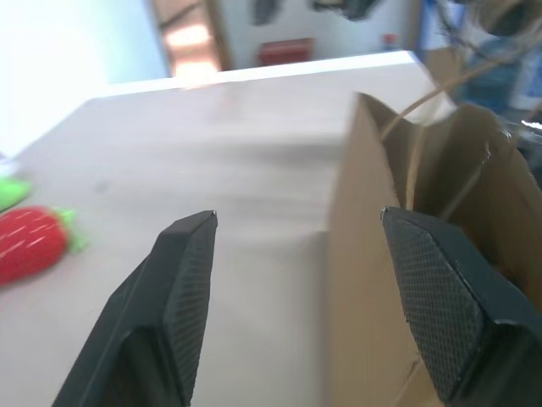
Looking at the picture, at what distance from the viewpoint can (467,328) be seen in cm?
6.0

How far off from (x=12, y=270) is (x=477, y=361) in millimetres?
398

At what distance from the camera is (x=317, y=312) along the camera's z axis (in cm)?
25.8

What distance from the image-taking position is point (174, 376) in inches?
2.48

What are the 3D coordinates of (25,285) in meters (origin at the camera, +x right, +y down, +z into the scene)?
(-0.248, 0.080, 0.334)

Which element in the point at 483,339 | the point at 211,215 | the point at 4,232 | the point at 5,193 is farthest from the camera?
the point at 5,193

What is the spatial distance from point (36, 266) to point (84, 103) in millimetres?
549

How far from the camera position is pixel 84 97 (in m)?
0.783

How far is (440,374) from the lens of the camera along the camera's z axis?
0.067 m

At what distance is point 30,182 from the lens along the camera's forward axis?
19.31 inches

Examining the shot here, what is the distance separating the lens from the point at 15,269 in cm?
32.7

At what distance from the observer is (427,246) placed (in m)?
0.073

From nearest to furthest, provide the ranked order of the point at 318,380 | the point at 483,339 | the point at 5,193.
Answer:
the point at 483,339, the point at 318,380, the point at 5,193

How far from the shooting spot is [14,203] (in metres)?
0.442

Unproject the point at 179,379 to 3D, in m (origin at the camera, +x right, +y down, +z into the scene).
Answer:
(-0.018, 0.033, 0.064)

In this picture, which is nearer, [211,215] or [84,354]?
[84,354]

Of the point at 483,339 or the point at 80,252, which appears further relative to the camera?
the point at 80,252

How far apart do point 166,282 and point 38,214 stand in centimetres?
37.0

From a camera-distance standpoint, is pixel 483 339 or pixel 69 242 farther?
pixel 69 242

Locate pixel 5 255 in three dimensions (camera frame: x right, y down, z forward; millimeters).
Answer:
(-258, 48, 320)

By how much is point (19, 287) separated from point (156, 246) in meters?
0.356
